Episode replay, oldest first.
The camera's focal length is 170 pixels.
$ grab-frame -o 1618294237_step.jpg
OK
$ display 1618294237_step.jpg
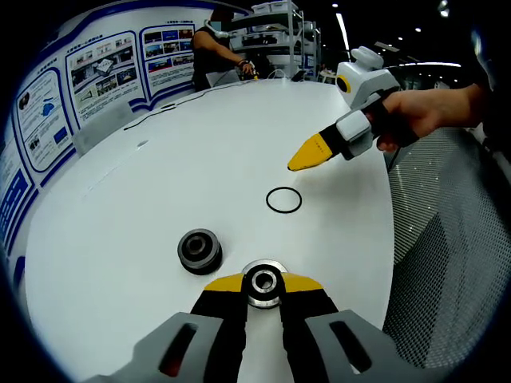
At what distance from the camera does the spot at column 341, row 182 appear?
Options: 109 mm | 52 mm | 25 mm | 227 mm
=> 227 mm
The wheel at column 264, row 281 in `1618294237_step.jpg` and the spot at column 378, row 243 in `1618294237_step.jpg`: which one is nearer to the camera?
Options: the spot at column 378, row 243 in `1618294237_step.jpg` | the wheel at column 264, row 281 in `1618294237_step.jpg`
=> the wheel at column 264, row 281 in `1618294237_step.jpg`
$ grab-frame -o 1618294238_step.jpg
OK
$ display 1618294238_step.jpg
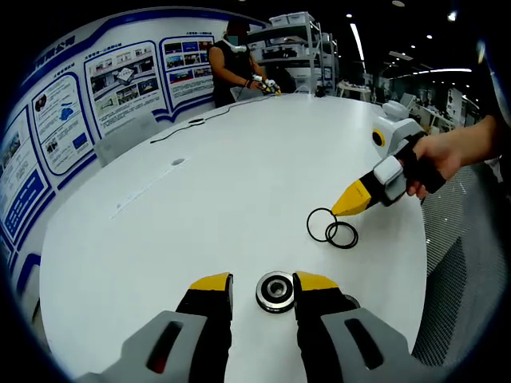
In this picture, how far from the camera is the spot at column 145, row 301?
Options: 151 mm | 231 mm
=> 151 mm
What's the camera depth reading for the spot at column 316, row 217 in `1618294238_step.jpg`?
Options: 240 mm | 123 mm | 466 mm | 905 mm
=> 240 mm
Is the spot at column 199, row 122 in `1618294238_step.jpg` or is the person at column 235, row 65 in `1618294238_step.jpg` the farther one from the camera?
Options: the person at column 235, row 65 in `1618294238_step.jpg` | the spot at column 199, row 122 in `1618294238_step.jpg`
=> the person at column 235, row 65 in `1618294238_step.jpg`
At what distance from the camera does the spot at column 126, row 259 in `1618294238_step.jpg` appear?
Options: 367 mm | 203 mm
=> 203 mm
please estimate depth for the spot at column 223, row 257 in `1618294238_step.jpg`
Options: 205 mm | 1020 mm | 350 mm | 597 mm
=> 205 mm
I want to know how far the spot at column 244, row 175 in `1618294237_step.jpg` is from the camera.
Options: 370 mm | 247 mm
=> 247 mm
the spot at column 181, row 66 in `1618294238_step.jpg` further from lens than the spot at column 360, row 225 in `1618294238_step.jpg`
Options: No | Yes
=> Yes
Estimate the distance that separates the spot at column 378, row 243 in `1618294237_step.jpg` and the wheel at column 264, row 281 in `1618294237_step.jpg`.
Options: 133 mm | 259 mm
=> 133 mm
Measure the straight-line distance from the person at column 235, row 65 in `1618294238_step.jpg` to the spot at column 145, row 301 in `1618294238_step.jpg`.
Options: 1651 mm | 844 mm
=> 1651 mm
